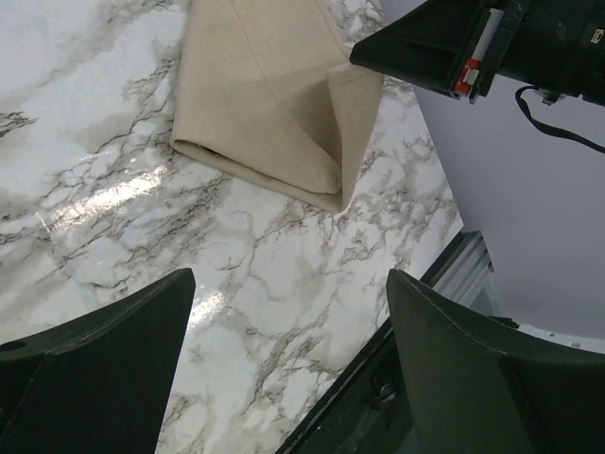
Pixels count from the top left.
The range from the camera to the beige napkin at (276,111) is 44 cm.
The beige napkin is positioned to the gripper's left.
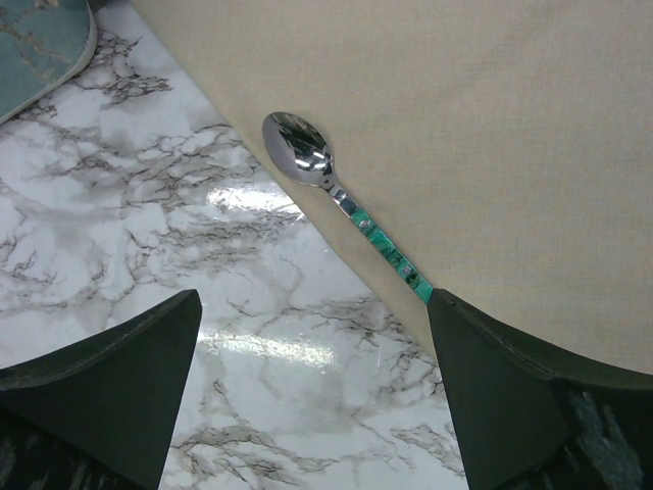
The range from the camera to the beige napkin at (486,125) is 29 cm.
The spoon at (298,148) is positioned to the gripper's left.
